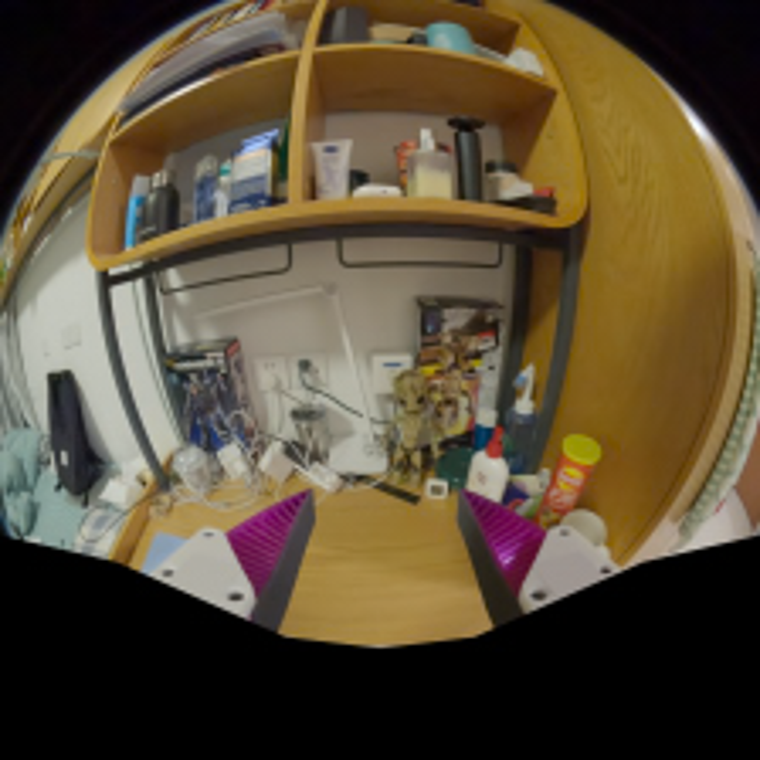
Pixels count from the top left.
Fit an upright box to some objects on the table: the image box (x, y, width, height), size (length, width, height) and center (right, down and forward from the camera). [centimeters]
- white bottle with red cap: [465, 428, 44, 74]; [7.6, 2.9, 18.7]; [19.2, 18.5, 49.0] cm

